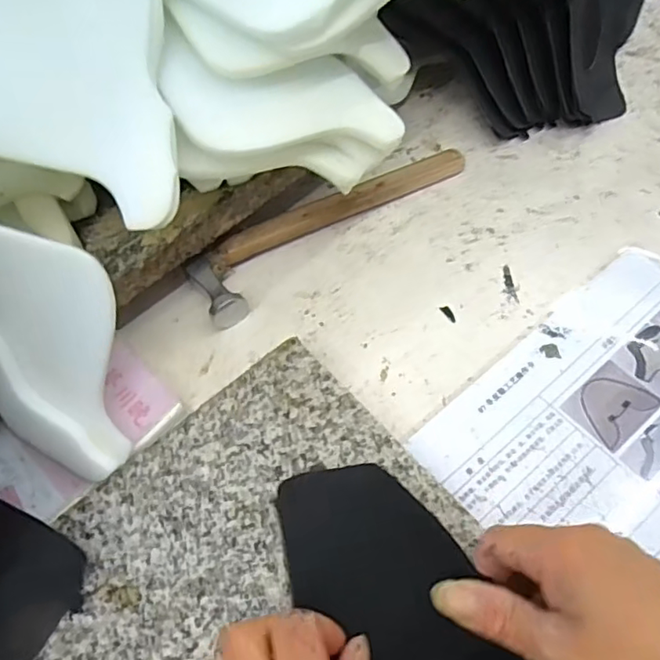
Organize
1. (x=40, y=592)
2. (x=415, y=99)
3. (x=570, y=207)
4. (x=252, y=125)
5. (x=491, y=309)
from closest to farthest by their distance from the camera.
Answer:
(x=40, y=592) → (x=252, y=125) → (x=491, y=309) → (x=570, y=207) → (x=415, y=99)

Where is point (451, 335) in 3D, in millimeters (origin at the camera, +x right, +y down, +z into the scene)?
(85, 4, 407)

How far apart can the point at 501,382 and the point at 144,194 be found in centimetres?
25.1

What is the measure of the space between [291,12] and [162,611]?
338 millimetres

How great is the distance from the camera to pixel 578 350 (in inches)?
15.32

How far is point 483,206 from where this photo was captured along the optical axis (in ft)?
1.525

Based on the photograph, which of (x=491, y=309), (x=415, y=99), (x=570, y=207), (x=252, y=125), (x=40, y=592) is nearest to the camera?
(x=40, y=592)

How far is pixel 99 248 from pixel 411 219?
0.236 meters

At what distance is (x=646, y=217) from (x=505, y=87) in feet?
0.509

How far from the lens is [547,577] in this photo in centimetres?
24.3

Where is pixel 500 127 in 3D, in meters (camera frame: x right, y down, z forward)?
(0.144, -0.172, 0.493)

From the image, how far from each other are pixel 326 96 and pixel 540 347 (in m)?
0.222

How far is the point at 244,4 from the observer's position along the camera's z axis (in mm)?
335

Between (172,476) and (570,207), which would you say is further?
(570,207)

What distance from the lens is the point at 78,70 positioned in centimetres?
32.8

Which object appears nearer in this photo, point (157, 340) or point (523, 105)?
point (157, 340)

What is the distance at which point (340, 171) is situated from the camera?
39.4 cm

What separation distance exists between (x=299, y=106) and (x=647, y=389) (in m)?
0.290

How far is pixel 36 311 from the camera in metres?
0.325

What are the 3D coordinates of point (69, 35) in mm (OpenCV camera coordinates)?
(-146, -165, 327)

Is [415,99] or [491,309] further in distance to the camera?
[415,99]

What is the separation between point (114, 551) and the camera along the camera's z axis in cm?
33.1

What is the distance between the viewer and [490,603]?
0.822ft
